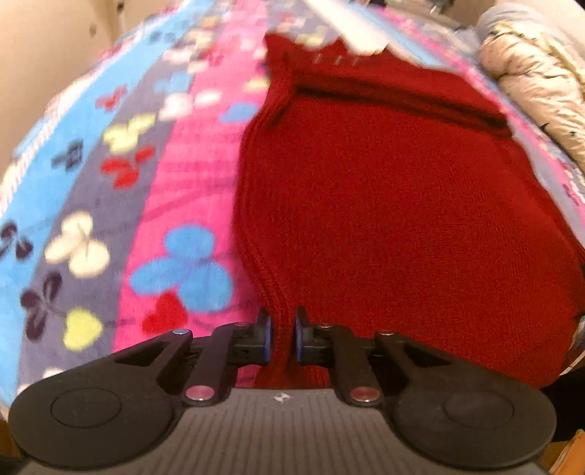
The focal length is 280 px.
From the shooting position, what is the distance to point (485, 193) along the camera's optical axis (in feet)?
0.882

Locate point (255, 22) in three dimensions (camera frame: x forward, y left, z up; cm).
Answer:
(60.3, 9.8, 60.1)

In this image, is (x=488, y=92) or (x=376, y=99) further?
(x=488, y=92)

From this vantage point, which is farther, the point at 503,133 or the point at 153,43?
the point at 153,43

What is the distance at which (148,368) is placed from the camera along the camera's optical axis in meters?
0.064

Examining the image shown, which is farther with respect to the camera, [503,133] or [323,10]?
[323,10]

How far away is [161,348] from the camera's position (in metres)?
0.080

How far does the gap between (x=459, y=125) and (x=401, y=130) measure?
14.0 cm

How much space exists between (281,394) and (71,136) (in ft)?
1.292

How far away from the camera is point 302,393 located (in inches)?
2.37

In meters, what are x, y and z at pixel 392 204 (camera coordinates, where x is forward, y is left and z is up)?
(0.233, -0.088, 0.029)

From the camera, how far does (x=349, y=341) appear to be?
90 millimetres

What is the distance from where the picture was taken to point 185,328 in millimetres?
174

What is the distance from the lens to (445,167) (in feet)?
0.931

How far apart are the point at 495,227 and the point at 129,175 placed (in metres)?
0.372

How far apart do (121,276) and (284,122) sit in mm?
227

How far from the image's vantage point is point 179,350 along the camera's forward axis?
7.9 cm

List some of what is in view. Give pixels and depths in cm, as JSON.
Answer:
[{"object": "flowered blanket", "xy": [104, 203], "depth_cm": 21.5}, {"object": "red sweater", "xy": [385, 203], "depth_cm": 23.3}]
